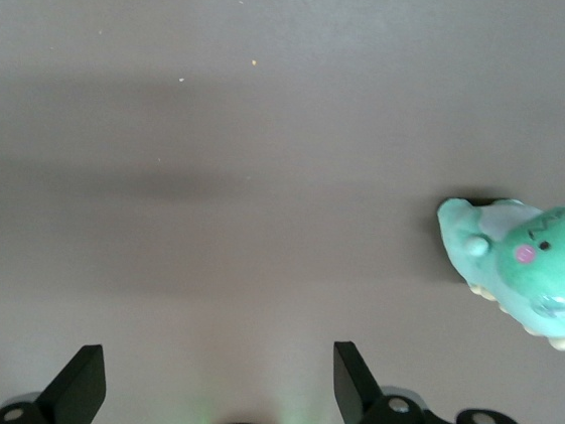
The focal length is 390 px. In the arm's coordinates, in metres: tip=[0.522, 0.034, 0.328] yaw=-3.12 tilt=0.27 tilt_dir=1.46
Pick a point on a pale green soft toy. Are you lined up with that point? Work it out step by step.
Pale green soft toy: pixel (506, 246)
Where the gripper would land: (242, 157)
Gap right in the picture ≈ 0.259 m
Gap up in the picture ≈ -0.061 m
Picture right, in the arm's axes = (cos(yaw), sin(yaw)) = (cos(-3.12), sin(-3.12)) = (-1.000, -0.022)
Picture up, in the arm's axes = (-sin(yaw), cos(yaw)) = (0.022, -1.000)
Move = gap right × picture right + gap up × picture up = 0.259 × (-1.000, -0.022) + (-0.061) × (0.022, -1.000) = (-0.260, 0.055) m
Target = tip + move = (0.522, 0.034) + (-0.260, 0.055) = (0.262, 0.089) m
Length of the move = √((-0.260)² + 0.055²) = 0.266 m
Lined up (within 0.02 m)? 0.266 ≥ 0.02, so no
